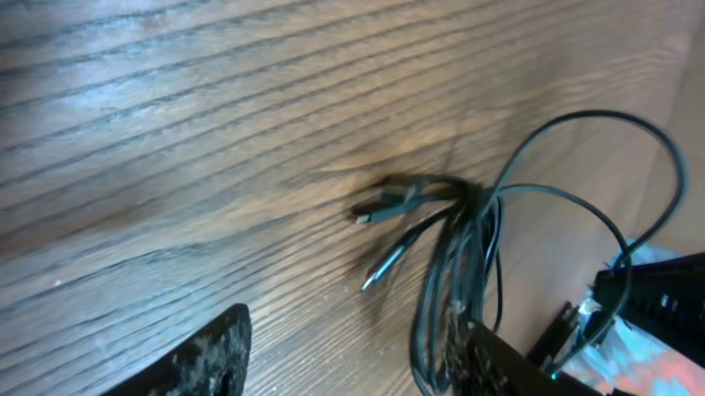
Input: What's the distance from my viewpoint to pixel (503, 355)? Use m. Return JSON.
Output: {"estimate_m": 0.067}
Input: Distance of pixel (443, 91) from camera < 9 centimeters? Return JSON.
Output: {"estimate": false}
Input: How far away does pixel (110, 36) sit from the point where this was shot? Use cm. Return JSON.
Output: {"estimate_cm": 8.8}
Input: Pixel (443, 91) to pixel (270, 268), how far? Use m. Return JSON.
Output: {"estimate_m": 0.124}
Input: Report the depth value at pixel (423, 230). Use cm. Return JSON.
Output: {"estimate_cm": 21.0}
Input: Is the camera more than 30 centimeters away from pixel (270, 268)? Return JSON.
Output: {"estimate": false}
